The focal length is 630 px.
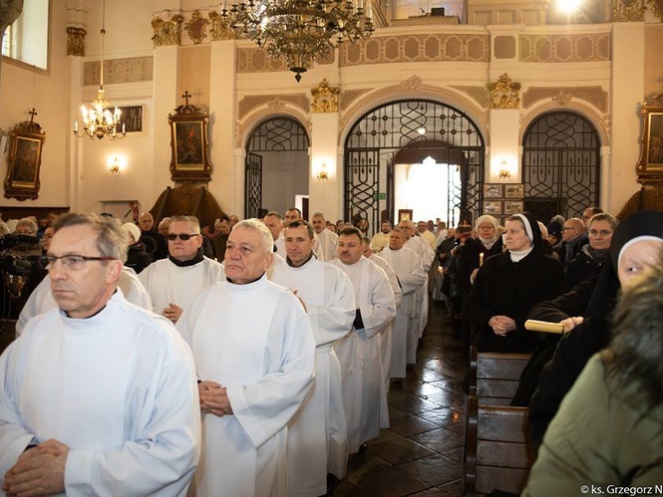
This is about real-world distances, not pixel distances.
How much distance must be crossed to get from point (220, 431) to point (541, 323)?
5.79 ft

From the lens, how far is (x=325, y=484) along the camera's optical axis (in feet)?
14.7

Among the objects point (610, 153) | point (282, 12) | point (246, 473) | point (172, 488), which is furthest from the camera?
point (610, 153)

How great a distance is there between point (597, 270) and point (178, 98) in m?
14.5

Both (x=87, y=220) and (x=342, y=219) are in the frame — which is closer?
(x=87, y=220)

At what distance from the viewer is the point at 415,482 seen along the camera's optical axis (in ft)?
16.1

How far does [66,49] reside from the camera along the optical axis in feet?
61.9

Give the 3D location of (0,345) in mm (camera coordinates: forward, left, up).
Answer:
(5755, 3001, -877)

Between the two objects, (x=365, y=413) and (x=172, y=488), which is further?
(x=365, y=413)

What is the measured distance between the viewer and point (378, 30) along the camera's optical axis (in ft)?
52.6

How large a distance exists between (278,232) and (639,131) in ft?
34.9

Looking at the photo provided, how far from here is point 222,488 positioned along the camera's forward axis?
11.0 ft

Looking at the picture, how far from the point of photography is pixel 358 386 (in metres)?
5.77

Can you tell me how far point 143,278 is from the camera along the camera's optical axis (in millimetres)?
5328

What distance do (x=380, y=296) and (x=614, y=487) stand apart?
5.04m

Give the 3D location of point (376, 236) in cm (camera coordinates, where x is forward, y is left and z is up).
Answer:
(1440, -103, 27)

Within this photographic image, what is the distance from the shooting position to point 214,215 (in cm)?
1694

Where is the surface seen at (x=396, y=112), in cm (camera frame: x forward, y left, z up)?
(2046, -211, 444)

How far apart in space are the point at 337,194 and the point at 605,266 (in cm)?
1400

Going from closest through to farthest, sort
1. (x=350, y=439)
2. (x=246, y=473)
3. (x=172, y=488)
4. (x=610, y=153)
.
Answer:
(x=172, y=488) < (x=246, y=473) < (x=350, y=439) < (x=610, y=153)

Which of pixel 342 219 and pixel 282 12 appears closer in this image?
pixel 282 12

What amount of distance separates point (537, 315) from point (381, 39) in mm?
13947

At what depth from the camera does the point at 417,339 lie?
9.73 metres
